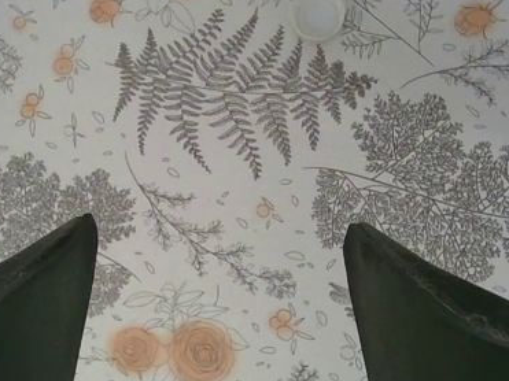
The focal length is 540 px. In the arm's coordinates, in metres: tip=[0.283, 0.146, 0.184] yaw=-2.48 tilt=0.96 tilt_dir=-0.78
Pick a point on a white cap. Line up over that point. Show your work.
White cap: pixel (320, 7)
Where the gripper would land: (273, 218)
Offset right in the picture ~ 0.029 m
Offset up in the picture ~ 0.120 m
Picture right, in the arm's axes = (cos(yaw), sin(yaw)) = (cos(-2.48), sin(-2.48)) = (-0.789, -0.614)
Picture up, in the arm's axes = (-sin(yaw), cos(yaw)) = (0.614, -0.789)
Move = offset right * picture right + offset up * picture up = 0.029 * (-0.789, -0.614) + 0.120 * (0.614, -0.789) = (0.051, -0.112) m
Target = tip + move = (0.283, 0.146) + (0.051, -0.112) = (0.334, 0.034) m
Distance to move = sqrt(0.051**2 + (-0.112)**2) = 0.123 m
Lined up to begin with (within 0.02 m)? 0.123 >= 0.02, so no
